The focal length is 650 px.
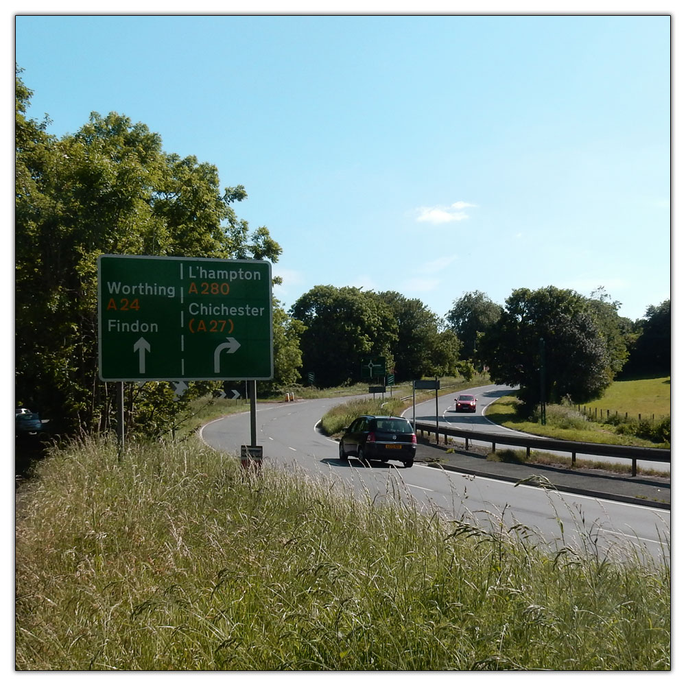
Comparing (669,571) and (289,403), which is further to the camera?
(289,403)

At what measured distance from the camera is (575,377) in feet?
168

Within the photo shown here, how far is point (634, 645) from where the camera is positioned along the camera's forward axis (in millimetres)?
3918

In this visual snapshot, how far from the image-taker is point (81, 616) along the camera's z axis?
4.77 meters

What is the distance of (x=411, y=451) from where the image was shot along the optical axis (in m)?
22.0

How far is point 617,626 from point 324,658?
1827 mm

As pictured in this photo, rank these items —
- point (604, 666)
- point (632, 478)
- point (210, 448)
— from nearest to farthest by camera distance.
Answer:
point (604, 666) → point (210, 448) → point (632, 478)

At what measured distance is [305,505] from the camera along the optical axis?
7.51 meters

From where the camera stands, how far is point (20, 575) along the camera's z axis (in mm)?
5578

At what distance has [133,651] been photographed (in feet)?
13.9

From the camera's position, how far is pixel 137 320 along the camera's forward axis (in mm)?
10883

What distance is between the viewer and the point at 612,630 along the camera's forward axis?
13.1 feet

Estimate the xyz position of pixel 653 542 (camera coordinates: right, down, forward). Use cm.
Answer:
(437, 280, 912)

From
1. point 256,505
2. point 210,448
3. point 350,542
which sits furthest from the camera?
point 210,448

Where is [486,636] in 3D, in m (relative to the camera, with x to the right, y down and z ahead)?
(0.86, 1.77, 3.91)

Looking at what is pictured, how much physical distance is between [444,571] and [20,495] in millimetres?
7257

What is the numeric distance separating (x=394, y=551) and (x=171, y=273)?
699 cm

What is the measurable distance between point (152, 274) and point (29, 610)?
674 cm

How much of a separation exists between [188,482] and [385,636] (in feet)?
16.3

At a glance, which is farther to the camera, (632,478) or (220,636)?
(632,478)

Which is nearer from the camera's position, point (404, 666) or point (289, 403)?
point (404, 666)

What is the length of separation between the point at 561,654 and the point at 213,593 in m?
2.42

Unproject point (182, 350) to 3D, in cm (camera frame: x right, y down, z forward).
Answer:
(-270, 13, 1091)
